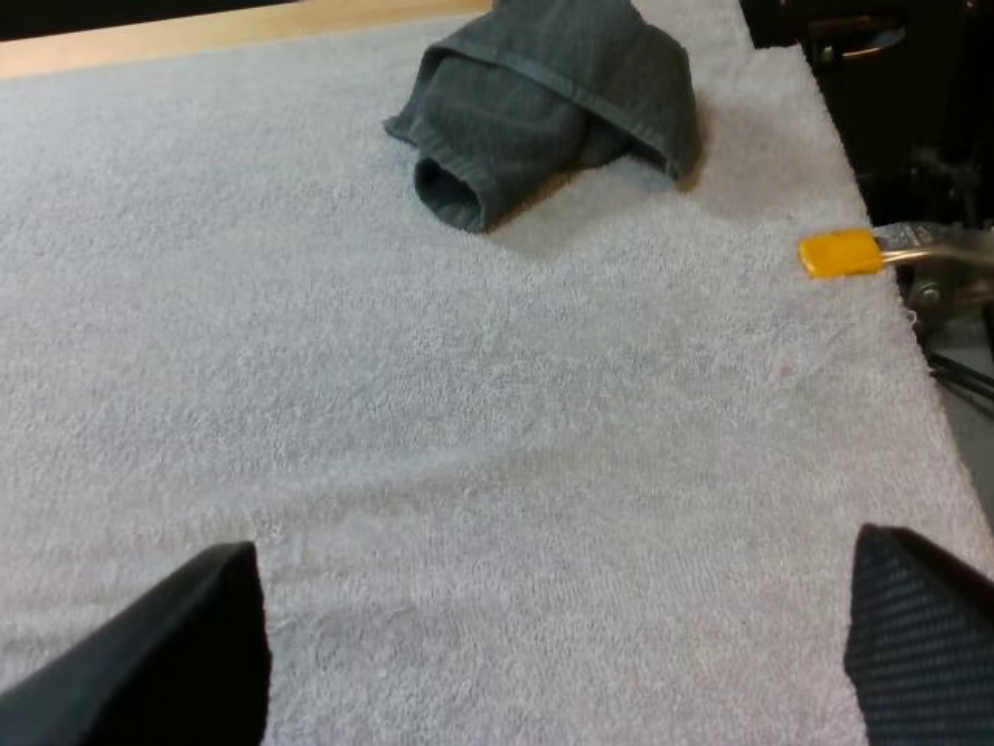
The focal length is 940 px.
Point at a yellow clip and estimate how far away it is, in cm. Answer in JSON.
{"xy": [844, 252], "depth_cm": 45.9}
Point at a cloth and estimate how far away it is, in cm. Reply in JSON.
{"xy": [544, 89], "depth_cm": 51.1}
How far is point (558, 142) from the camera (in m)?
0.506
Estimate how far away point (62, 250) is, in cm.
53.7
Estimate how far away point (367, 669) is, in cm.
34.7
